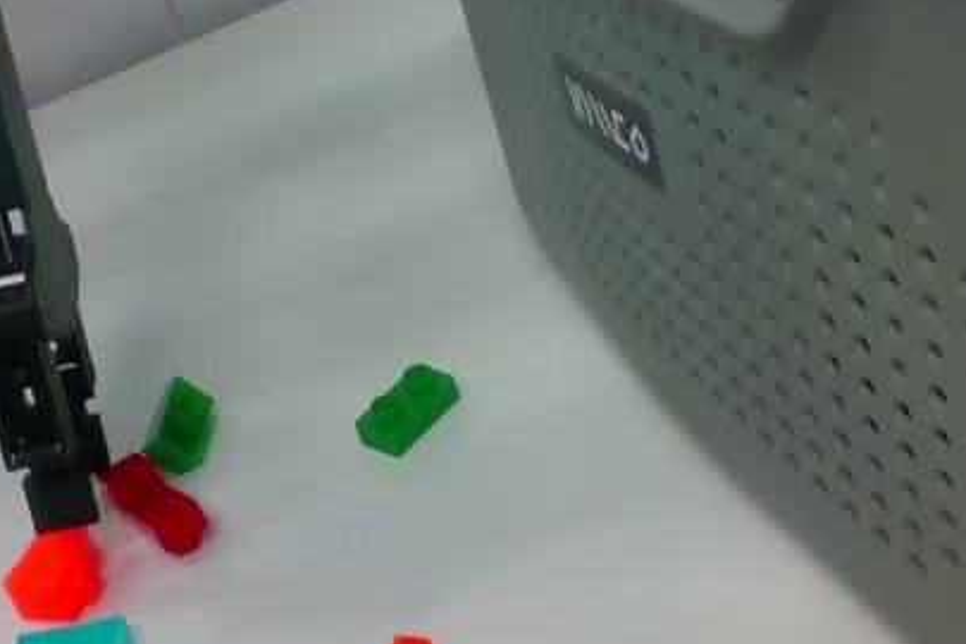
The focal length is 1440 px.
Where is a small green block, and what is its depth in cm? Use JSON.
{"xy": [180, 420], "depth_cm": 47.3}
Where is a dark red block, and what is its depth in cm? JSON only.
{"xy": [156, 506], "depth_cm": 43.4}
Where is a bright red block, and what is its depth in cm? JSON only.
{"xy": [51, 573], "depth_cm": 42.1}
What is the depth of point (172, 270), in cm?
57.8
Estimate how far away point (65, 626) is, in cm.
42.4
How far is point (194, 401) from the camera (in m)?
0.48
